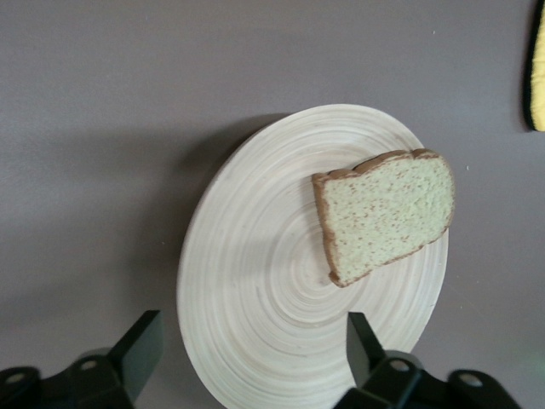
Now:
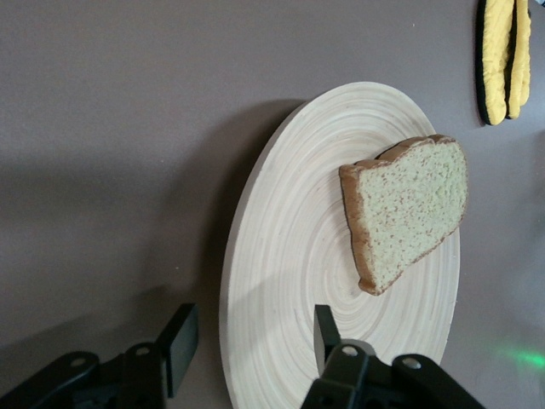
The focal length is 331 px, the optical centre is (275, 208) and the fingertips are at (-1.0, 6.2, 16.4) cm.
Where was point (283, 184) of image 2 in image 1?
[246, 189]
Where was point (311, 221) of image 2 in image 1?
[279, 218]
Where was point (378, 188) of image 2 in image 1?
[345, 196]
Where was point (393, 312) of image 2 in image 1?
[366, 304]
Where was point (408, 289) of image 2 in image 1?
[385, 286]
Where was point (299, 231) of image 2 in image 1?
[265, 226]
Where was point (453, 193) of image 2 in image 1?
[435, 205]
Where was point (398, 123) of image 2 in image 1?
[379, 137]
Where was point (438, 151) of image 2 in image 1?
[418, 165]
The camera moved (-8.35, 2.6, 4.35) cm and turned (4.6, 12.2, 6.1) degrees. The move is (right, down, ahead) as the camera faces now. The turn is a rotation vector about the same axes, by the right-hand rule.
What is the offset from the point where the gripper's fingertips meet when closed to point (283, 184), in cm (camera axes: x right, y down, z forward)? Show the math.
Same point in image 1: (246, 189)
Lens distortion: small
Without the rotation = (246, 189) rotated by (-4.6, -12.2, -6.1) degrees = (172, 223)
Shift in x = 172 - 283 = -111 px
Pixels from centre = 172 - 275 = -103 px
Depth = (focal length * move right - pixels from centre * move ahead) / shift = (331 * (-8.35) - (-103) * 4.35) / (-111) = (-2763.85 - (-448.05)) / (-111) = -2315.8 / (-111) = 20.9 cm
Right of the camera = (x - centre x) * depth / focal length = (283 - 275) * 20.9 / 331 = 0.5 cm
Down from the camera = (y - centre y) * depth / focal length = (184 - 208) * 20.9 / 331 = -1.5 cm
From the fingertips = (right, down, depth) - fingertips = (0.5, -1.5, 20.9) - (-1.0, 6.2, 16.4) = (1.5, -7.7, 4.5) cm
Between the fingers? no
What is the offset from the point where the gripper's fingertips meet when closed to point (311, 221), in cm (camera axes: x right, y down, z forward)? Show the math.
Same point in image 1: (279, 218)
Lens distortion: small
Without the rotation = (279, 218) rotated by (-4.6, -12.2, -6.1) degrees = (210, 249)
Shift in x = 210 - 311 = -101 px
Pixels from centre = 210 - 275 = -65 px
Depth = (focal length * move right - pixels from centre * move ahead) / shift = (331 * (-8.35) - (-65) * 4.35) / (-101) = (-2763.85 - (-282.75)) / (-101) = -2481.1 / (-101) = 24.6 cm
Right of the camera = (x - centre x) * depth / focal length = (311 - 275) * 24.6 / 331 = 2.7 cm
Down from the camera = (y - centre y) * depth / focal length = (221 - 208) * 24.6 / 331 = 1.0 cm
From the fingertips = (right, down, depth) - fingertips = (2.7, 1.0, 24.6) - (-1.0, 6.2, 16.4) = (3.7, -5.2, 8.2) cm
Between the fingers? no
